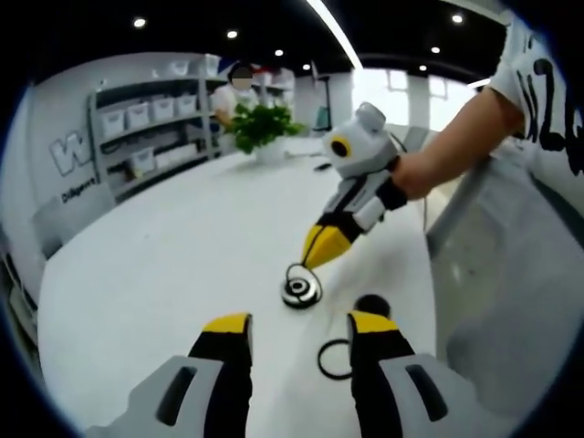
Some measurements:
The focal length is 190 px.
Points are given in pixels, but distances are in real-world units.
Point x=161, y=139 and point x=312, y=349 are 2.86 m apart.
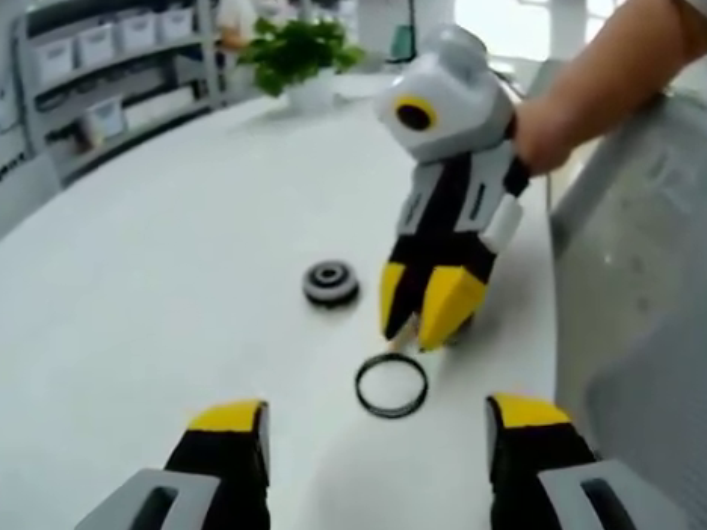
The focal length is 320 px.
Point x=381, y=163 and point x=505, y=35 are 4.77 m apart.
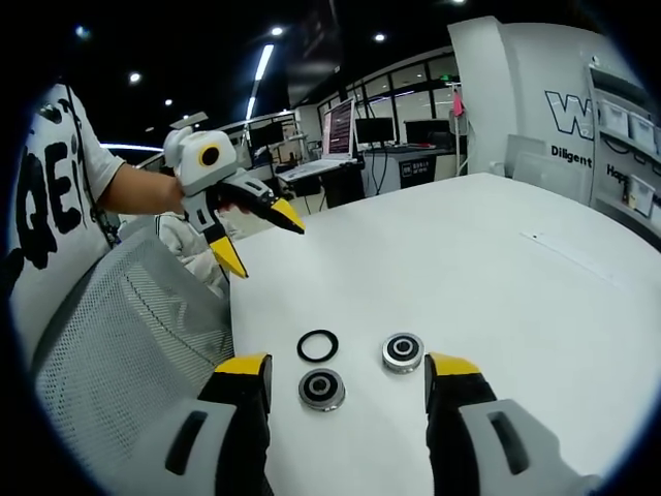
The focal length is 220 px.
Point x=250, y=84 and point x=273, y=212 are 4.48 m apart.
